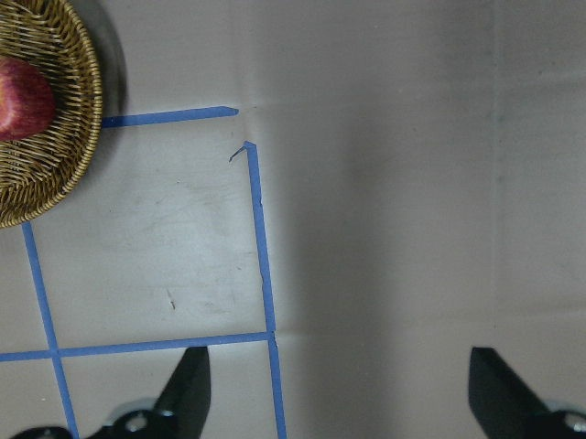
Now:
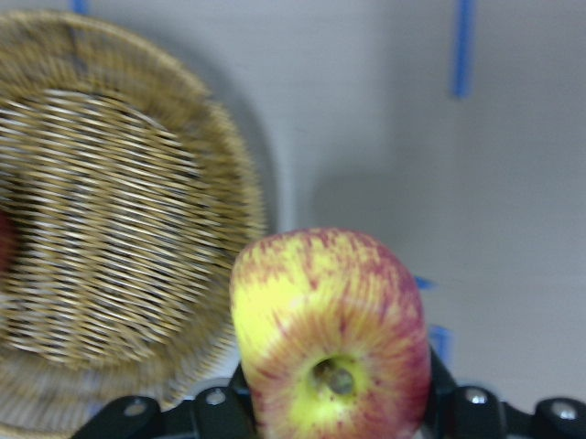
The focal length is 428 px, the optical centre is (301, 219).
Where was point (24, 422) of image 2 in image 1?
out of view
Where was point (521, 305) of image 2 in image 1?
[293, 114]
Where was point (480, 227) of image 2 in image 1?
[254, 56]
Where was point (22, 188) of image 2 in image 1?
out of view
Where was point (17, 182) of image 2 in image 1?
out of view
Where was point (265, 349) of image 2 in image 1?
out of view
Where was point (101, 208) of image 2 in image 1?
out of view
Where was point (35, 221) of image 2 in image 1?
out of view
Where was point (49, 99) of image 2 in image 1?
out of view
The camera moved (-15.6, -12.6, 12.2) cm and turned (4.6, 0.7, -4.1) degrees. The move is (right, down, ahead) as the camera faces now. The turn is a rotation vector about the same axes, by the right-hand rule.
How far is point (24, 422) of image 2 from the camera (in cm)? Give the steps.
In image 1: out of view, so can't triangulate
Estimated depth: about 27.1 cm
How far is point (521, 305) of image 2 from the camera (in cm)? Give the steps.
In image 1: (293, 114)
Lens distortion: small
Without the rotation = (293, 114) rotated by (-4.6, -0.7, 4.1) degrees = (294, 149)
Disparity in x = 294 - 521 = -227 px
Pixels from centre = 294 - 301 = -7 px
Depth = (focal length * move right - pixels from centre * move ahead) / disparity = (428 * (-15.6) - (-7) * 12.2) / (-227) = (-6676.8 - (-85.4)) / (-227) = -6591.4 / (-227) = 29.0 cm
